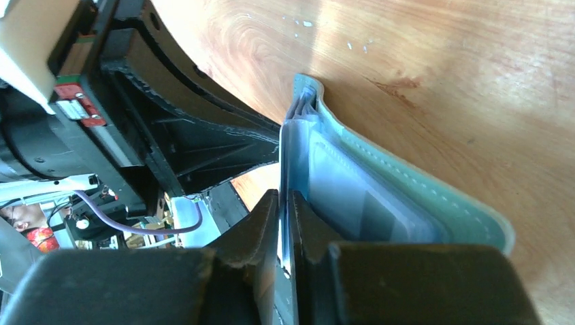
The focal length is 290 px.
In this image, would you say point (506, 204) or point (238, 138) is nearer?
point (506, 204)

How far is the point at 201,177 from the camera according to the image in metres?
0.181

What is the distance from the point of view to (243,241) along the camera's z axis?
0.081 metres

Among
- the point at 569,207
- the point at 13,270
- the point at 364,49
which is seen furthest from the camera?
the point at 13,270

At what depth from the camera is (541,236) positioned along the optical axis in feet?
0.307

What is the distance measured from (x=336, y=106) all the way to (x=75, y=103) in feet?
0.395

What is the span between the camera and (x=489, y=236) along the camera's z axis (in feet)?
0.323

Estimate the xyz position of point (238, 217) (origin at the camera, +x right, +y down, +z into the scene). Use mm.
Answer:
(-61, 69, 362)

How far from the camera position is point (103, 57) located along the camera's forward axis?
0.101m

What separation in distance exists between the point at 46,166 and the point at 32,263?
82.3cm

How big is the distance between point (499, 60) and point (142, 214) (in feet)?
0.556

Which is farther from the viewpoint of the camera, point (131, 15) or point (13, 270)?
point (13, 270)

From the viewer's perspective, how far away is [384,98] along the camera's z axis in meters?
0.134

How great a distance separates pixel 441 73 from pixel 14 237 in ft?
3.161

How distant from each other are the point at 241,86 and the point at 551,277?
0.242m

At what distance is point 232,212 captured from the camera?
37.9 centimetres

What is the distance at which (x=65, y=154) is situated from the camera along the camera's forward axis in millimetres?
131

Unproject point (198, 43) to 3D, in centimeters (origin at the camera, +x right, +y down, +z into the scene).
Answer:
(-10.9, -14.6, 35.3)

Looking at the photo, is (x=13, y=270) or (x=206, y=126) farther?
(x=13, y=270)

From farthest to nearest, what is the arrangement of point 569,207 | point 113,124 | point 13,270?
1. point 13,270
2. point 113,124
3. point 569,207

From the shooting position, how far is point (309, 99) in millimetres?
175

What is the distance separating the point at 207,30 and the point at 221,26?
0.044 m

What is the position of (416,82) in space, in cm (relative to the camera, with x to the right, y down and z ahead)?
(5.2, -3.3, 11.9)
